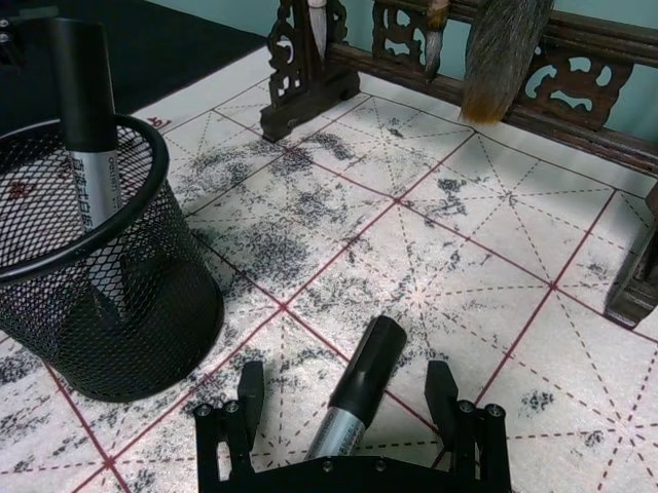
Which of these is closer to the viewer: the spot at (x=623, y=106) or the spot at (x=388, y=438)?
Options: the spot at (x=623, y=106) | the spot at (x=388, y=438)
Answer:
the spot at (x=388, y=438)
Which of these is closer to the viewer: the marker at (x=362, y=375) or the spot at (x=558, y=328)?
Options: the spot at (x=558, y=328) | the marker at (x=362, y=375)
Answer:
the marker at (x=362, y=375)
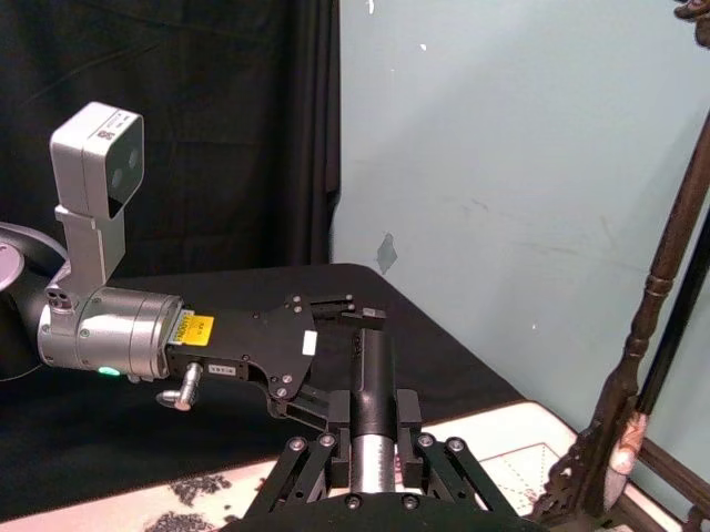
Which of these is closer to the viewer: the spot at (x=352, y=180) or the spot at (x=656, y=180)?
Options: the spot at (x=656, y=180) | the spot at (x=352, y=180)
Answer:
the spot at (x=656, y=180)
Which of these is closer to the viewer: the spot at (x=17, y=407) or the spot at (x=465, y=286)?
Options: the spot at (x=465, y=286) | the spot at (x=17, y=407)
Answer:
the spot at (x=17, y=407)
